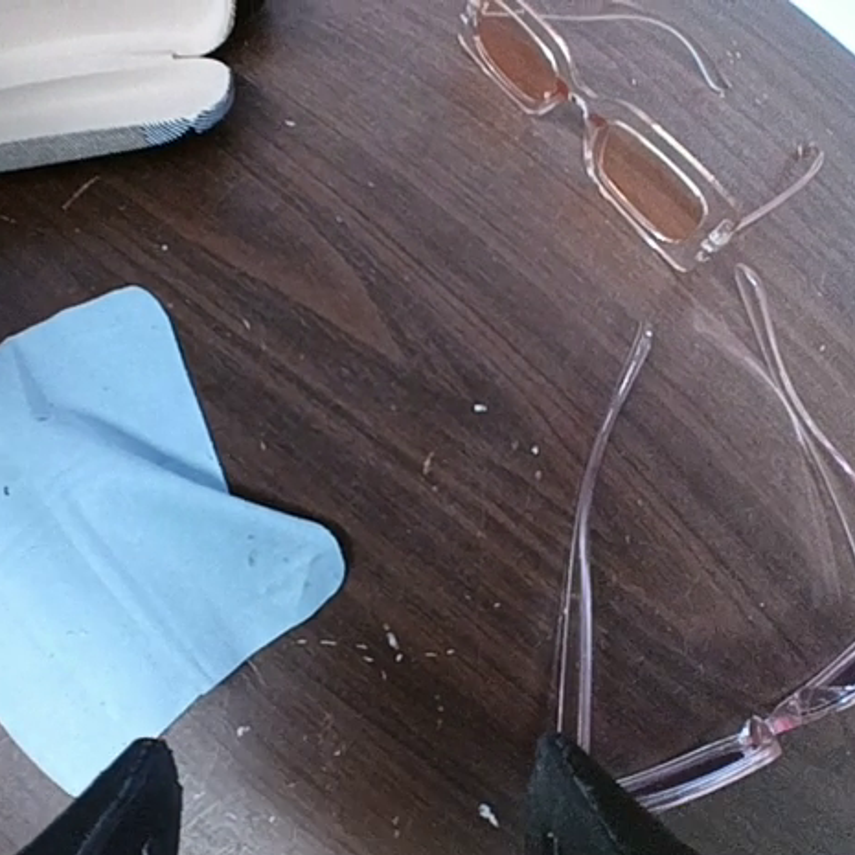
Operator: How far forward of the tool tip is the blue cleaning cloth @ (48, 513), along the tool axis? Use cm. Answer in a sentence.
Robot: The gripper's remaining advance to be level with the blue cleaning cloth @ (48, 513) is 8.7 centimetres.
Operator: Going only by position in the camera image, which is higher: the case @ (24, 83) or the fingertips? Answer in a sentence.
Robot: The case @ (24, 83) is higher in the camera image.
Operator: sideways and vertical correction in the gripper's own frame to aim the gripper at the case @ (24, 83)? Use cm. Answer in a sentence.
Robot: To center the case @ (24, 83) on the tool axis, the gripper moves 13.3 centimetres left and 13.8 centimetres up.
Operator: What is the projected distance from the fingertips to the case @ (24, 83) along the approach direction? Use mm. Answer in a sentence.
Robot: Along where the gripper points, the separation between its tips and the case @ (24, 83) is 184 millimetres.
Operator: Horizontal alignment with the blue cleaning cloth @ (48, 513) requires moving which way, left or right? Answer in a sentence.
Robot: The blue cleaning cloth @ (48, 513) is positioned to the gripper's left.
